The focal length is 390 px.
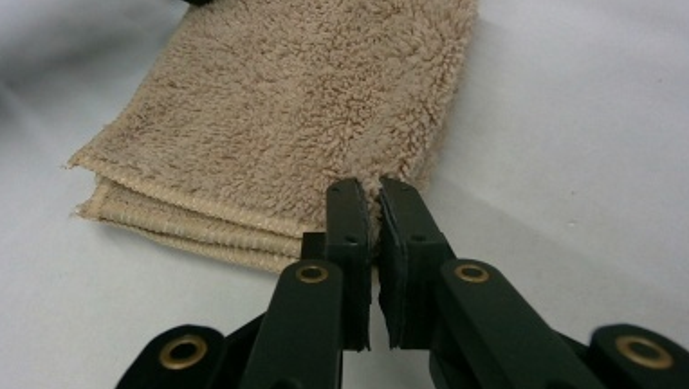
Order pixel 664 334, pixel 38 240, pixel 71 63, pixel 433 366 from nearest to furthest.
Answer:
pixel 433 366
pixel 664 334
pixel 38 240
pixel 71 63

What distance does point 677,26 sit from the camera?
137 mm

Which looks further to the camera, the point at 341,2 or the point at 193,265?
the point at 341,2

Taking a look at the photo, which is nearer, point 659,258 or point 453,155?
point 659,258

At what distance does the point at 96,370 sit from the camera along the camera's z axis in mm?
124

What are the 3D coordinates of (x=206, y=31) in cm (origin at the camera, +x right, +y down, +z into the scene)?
(-5.9, -7.0, 16.4)

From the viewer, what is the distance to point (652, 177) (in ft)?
0.380

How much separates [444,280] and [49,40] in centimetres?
26.4

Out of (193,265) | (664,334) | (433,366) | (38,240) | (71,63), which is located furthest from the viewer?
(71,63)

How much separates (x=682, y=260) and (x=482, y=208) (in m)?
0.051

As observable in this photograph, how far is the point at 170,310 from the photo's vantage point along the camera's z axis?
0.420 ft

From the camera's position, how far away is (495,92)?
0.460 feet

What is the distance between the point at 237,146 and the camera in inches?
4.90

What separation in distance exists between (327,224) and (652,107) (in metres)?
0.116

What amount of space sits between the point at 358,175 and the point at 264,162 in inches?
1.24

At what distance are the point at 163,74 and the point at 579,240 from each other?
0.160 meters

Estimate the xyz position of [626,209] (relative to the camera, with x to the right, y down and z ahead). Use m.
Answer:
(0.081, 0.004, 0.113)

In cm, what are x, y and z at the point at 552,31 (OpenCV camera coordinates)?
(7.8, -6.2, 14.7)

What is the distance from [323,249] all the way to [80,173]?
0.137 m

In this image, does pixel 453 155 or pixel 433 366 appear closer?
pixel 433 366

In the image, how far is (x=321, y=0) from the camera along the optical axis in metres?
0.162

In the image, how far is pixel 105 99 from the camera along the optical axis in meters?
0.185

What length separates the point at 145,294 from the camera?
0.133m
